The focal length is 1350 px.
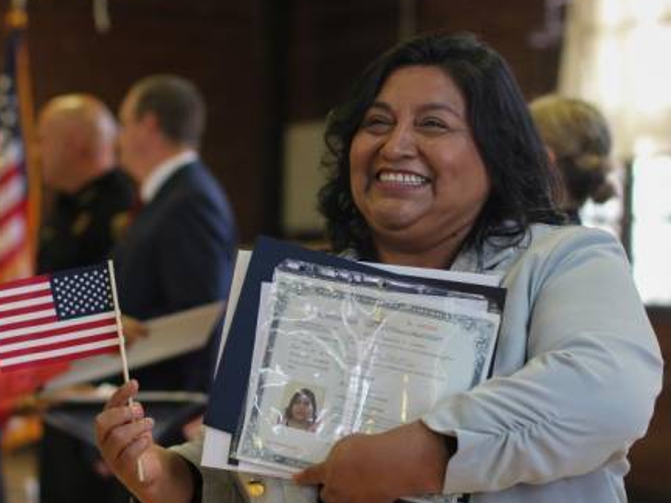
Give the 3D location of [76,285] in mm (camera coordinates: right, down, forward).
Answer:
(-365, 48, 1901)

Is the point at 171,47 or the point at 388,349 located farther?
the point at 171,47

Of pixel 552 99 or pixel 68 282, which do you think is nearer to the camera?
pixel 68 282

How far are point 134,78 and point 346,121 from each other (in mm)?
9466

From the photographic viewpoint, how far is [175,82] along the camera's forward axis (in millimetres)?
4722

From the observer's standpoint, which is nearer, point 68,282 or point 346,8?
point 68,282

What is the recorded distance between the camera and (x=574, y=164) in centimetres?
277

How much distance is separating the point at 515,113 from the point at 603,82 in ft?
23.9

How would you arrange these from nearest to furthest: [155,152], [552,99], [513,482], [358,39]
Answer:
1. [513,482]
2. [552,99]
3. [155,152]
4. [358,39]

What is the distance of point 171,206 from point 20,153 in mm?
3738

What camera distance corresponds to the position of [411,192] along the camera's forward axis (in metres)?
1.70

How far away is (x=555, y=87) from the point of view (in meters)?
9.36

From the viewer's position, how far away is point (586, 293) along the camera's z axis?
157 cm

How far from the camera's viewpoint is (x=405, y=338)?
5.25 feet

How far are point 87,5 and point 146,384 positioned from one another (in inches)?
291

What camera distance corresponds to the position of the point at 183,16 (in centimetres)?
1129

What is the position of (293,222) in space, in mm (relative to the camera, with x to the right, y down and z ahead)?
(-357, -251, 11517)

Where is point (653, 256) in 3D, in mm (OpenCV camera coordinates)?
(2050, 30, 8709)

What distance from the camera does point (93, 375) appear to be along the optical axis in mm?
3718

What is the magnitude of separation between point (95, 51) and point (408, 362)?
383 inches

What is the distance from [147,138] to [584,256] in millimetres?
3117

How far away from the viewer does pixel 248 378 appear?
5.37 ft

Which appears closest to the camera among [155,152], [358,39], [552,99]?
[552,99]
